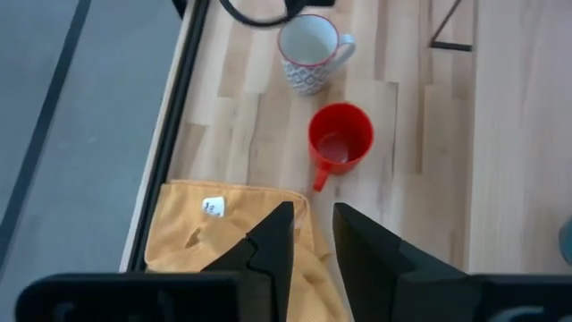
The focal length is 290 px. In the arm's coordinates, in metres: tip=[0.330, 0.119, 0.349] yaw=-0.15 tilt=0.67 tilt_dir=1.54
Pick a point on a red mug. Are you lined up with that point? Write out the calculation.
Red mug: at (340, 131)
Going straight down, the gripper lands at: (317, 247)
Error right in the picture ≈ 0.042 m
Error up in the picture ≈ 0.175 m
Picture right, in the arm's axes = (cos(yaw), sin(yaw)) = (cos(-0.15), sin(-0.15)) = (0.989, -0.149)
Picture up, in the arm's axes = (-sin(yaw), cos(yaw)) = (0.149, 0.989)
Move = error right × picture right + error up × picture up = 0.042 × (0.989, -0.149) + 0.175 × (0.149, 0.989) = (0.068, 0.167) m
Goal = tip + move = (0.330, 0.119) + (0.068, 0.167) = (0.398, 0.286) m
Distance to move = √(0.068² + 0.167²) = 0.180 m
Lined up (within 0.02 m)? 0.180 ≥ 0.02, so no
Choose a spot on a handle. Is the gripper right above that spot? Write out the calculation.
Handle: at (346, 38)
Going straight down, the gripper lands at: (317, 247)
Error right in the picture ≈ 0.051 m
Error up in the picture ≈ 0.284 m
Picture right, in the arm's axes = (cos(yaw), sin(yaw)) = (cos(-0.15), sin(-0.15)) = (0.989, -0.149)
Picture up, in the arm's axes = (-sin(yaw), cos(yaw)) = (0.149, 0.989)
Move = error right × picture right + error up × picture up = 0.051 × (0.989, -0.149) + 0.284 × (0.149, 0.989) = (0.093, 0.273) m
Goal = tip + move = (0.330, 0.119) + (0.093, 0.273) = (0.423, 0.392) m
Distance to move = √(0.093² + 0.273²) = 0.288 m
Lined up (within 0.02 m)? 0.288 ≥ 0.02, so no
